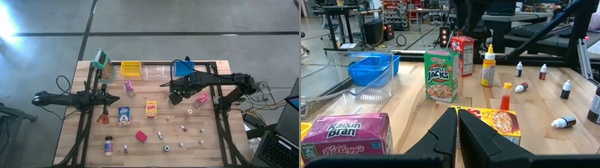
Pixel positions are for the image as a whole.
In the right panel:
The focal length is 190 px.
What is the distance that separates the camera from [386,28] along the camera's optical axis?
3.548 metres

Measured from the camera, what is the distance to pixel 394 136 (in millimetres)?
377

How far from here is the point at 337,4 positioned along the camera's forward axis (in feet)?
9.868

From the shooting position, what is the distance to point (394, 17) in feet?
12.642

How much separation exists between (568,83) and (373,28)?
339.0cm

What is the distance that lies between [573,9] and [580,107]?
1.205ft

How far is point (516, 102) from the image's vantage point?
0.500 metres

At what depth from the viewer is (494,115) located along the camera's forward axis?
31.8cm

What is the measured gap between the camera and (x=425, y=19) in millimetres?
3911

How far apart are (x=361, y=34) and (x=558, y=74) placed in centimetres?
341.3

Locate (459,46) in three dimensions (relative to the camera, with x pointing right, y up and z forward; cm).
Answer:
(2.8, 12.4, 61.8)

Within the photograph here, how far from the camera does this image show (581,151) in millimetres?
352

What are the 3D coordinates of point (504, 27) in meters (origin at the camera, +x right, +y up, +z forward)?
(0.273, 0.290, 0.966)

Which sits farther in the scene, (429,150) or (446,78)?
(446,78)

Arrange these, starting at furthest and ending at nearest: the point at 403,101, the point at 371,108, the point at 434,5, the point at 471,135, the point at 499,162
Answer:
the point at 434,5 > the point at 403,101 > the point at 371,108 > the point at 471,135 > the point at 499,162

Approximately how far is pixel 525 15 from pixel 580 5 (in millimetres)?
490

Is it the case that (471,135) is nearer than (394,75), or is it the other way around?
(471,135)

